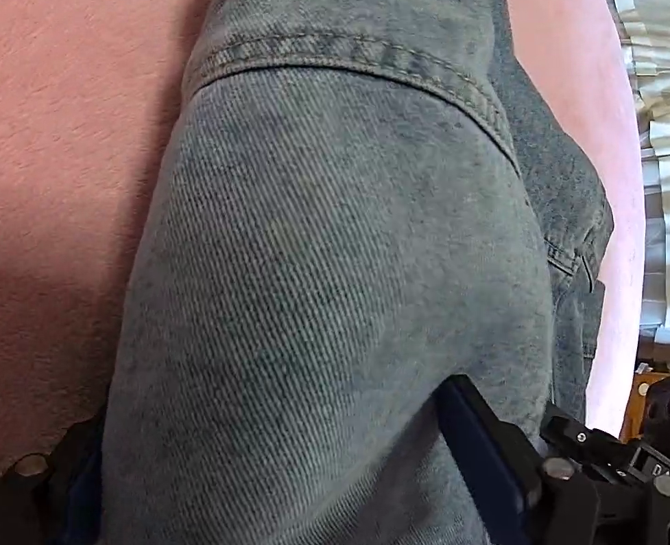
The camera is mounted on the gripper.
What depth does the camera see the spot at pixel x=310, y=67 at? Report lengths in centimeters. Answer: 8.0 centimeters
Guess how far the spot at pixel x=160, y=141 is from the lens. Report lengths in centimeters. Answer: 10.0 centimeters
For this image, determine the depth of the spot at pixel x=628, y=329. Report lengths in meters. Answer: 0.397 meters
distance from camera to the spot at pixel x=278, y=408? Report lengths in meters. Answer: 0.071 meters
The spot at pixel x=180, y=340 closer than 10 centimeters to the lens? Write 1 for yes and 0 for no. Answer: 1
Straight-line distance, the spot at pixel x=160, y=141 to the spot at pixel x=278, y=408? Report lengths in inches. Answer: 2.9 inches
